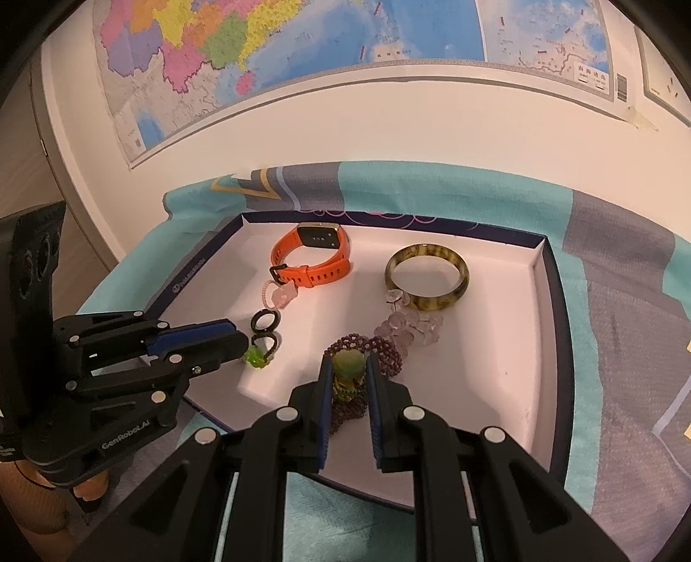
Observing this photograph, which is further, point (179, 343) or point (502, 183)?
point (502, 183)

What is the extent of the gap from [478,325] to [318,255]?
0.147 meters

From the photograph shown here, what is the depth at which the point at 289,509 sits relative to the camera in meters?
0.103

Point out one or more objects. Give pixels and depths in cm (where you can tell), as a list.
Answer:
- green bead [255, 356]: 16.0 cm
- shallow white box lid [496, 346]: 14.2 cm
- map [302, 43]
- amber bangle [427, 276]
- dark purple bead bracelet [367, 350]
- orange watch [315, 259]

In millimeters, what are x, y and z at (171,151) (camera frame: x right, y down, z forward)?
(-343, -288, 373)

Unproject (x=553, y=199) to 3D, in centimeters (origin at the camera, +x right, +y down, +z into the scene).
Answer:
(20.1, -9.7, 18.5)

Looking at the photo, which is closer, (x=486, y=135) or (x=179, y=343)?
(x=179, y=343)

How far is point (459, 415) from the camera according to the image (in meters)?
0.121

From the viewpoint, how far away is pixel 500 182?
208 mm

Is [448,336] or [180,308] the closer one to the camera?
[448,336]

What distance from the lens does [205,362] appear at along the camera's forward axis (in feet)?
0.406

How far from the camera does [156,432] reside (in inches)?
3.13

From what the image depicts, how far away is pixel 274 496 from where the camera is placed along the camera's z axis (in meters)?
0.047

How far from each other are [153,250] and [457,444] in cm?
46.5

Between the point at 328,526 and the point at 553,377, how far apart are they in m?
0.140

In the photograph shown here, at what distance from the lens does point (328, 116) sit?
0.246m

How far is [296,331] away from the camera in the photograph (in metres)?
0.180

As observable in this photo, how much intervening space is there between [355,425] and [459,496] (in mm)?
90
